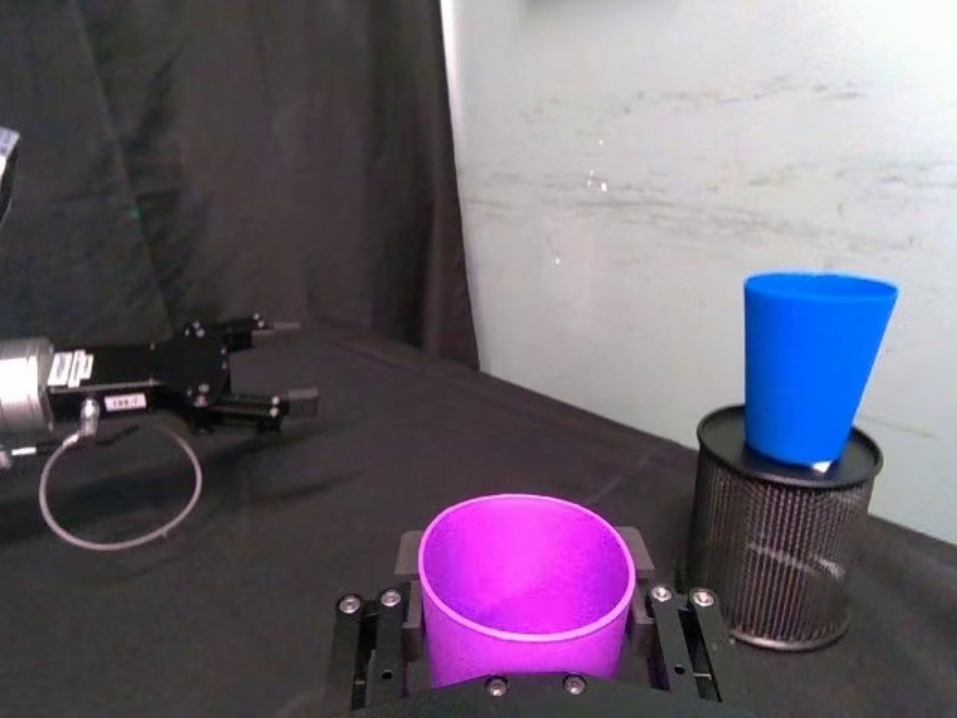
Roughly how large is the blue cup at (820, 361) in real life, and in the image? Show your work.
Real span: about 9.3 cm
Opposite edges: (820, 274), (820, 461)
Apparent span = 461 - 274 = 187 px
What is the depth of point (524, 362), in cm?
103.4
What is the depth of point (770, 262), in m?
0.66
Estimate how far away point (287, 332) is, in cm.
43.9
